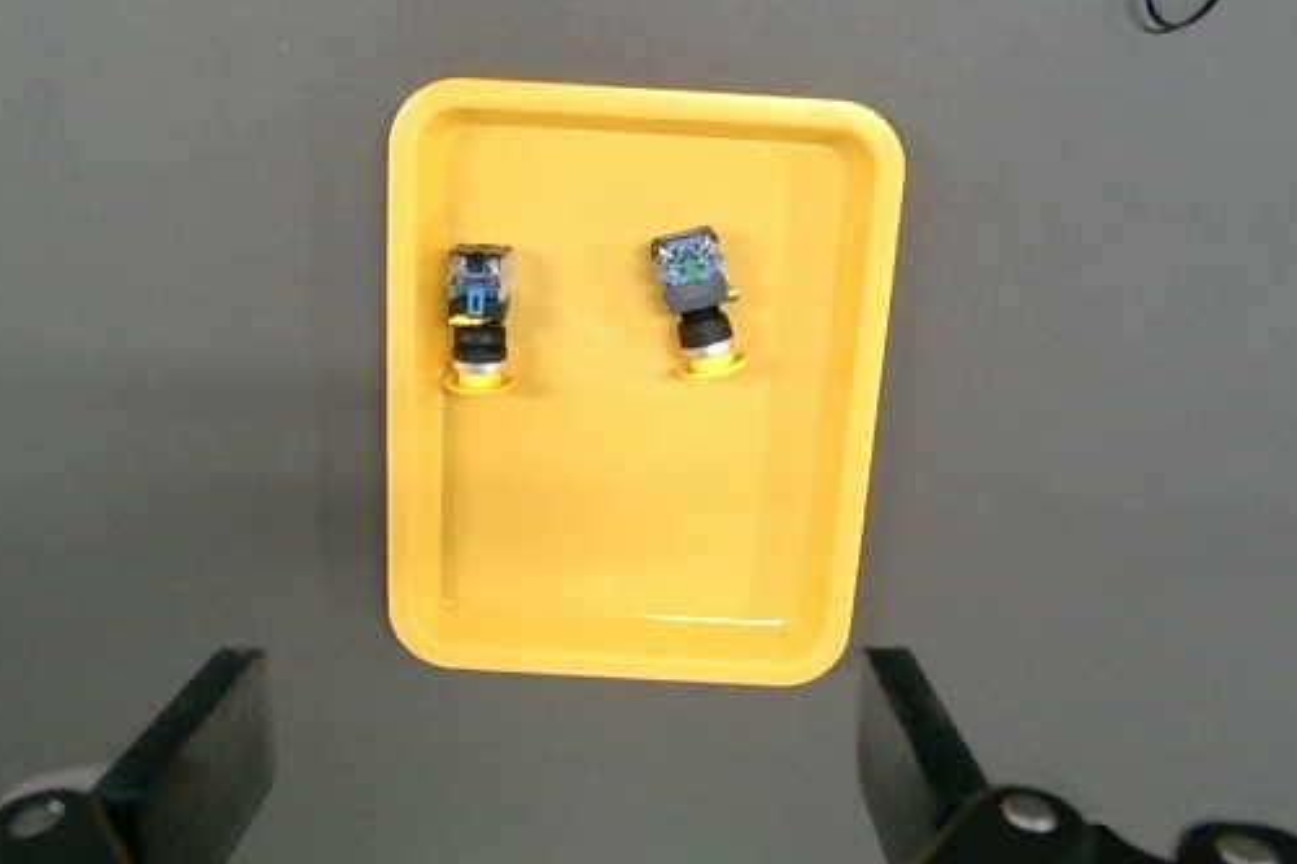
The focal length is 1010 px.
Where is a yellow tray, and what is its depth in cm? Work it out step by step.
Location: (613, 520)
Edge pixels: (618, 676), (650, 91)
Span in the image = sqrt((650 - 618)^2 + (676 - 91)^2) = 586 px
True span ≈ 33.2 cm
Distance = focal length * true span / span in the image = 1010 * 33.2 / 586 = 57.2 cm
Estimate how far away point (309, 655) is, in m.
0.614
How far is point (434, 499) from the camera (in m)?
0.578
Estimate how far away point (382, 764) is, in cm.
63.0
